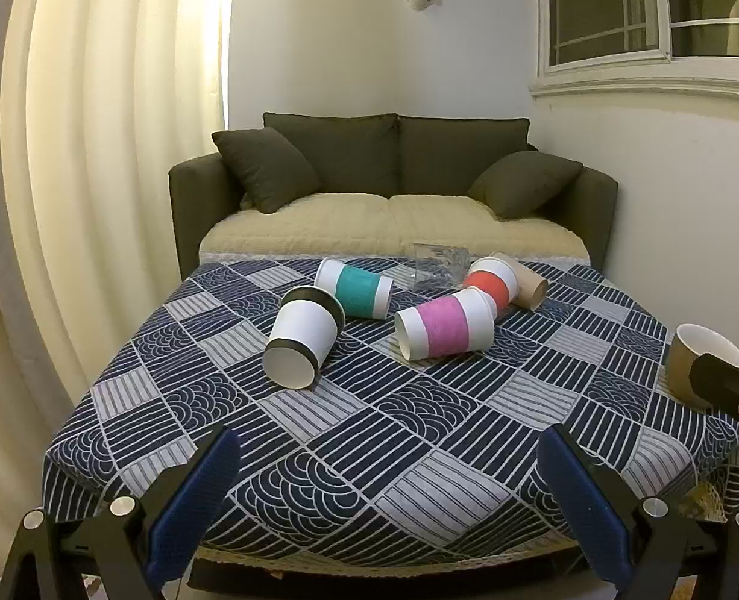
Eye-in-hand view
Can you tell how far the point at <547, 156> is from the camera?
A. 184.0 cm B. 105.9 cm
B
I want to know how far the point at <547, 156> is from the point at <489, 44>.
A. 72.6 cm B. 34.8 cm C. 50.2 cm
A
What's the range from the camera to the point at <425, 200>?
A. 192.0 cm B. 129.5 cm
B
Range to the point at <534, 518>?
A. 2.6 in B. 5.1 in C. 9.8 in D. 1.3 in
C
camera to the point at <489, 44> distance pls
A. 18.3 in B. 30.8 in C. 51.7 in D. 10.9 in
C
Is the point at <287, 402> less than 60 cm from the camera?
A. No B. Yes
B
